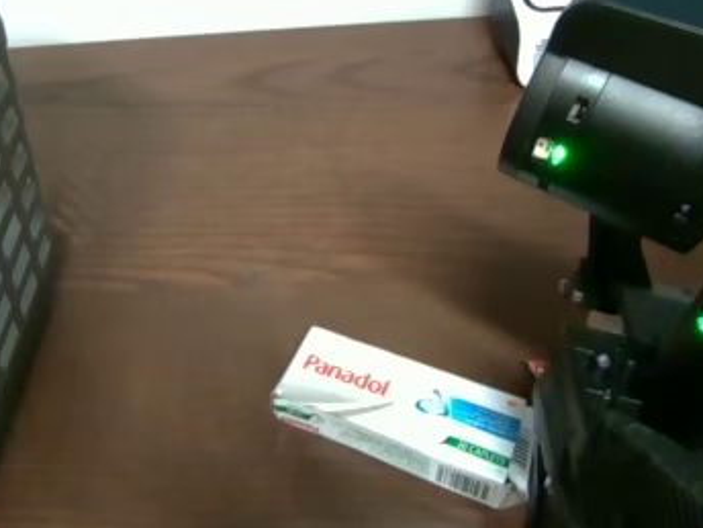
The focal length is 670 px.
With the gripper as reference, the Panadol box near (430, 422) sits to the right.
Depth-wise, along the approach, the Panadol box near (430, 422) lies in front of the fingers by 7 in.
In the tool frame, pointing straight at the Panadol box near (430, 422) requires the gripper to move down.
